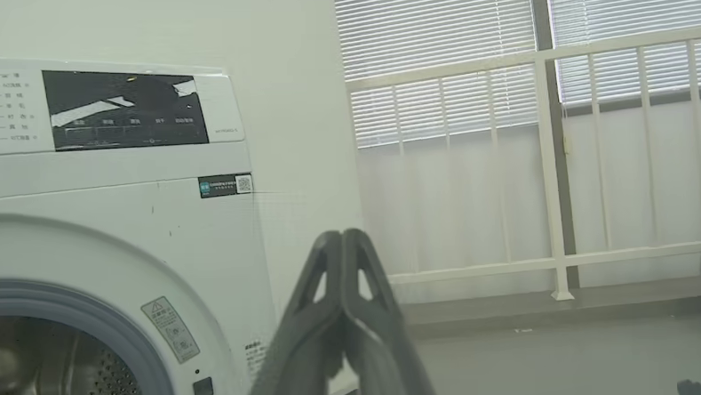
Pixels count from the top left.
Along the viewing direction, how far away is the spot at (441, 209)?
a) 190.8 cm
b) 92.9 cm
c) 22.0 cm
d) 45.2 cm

a

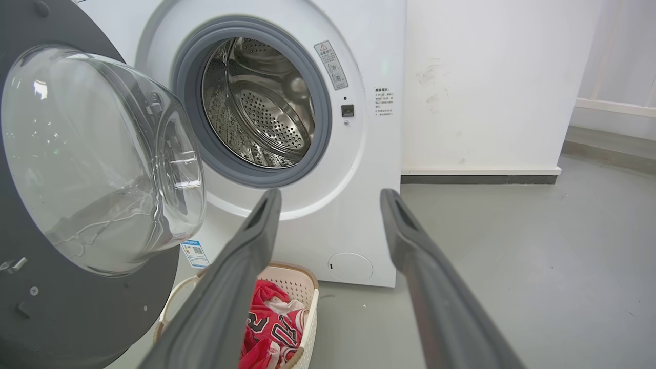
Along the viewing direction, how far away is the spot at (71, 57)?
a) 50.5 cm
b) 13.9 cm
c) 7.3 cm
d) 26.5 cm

d

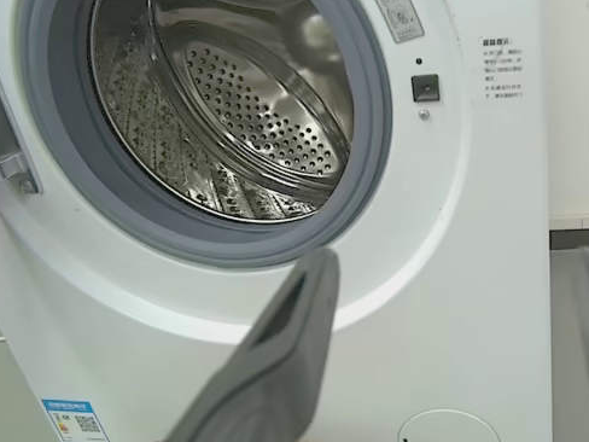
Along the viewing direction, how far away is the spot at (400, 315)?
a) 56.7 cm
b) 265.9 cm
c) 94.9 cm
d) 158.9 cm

a

